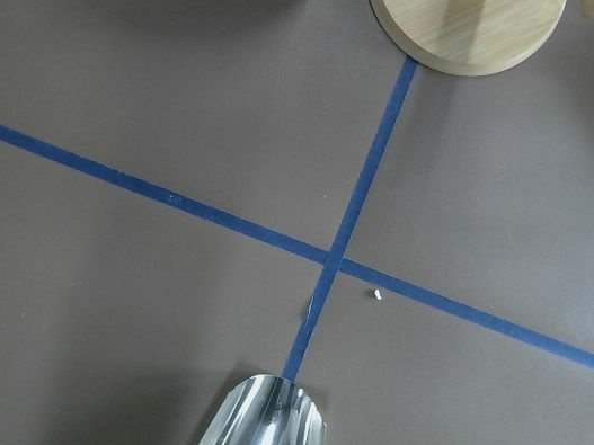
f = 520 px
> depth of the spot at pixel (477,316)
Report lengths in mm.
The spot at pixel (477,316) sits about 375 millimeters away.
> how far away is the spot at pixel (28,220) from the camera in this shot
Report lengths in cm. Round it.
It's 36 centimeters away.
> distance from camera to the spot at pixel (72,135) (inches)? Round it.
The depth is 14 inches.
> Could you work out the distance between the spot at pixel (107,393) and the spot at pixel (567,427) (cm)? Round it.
It's about 33 centimeters.
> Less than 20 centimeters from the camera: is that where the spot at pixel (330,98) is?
Nope
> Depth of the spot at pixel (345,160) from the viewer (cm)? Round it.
Its depth is about 37 centimeters.
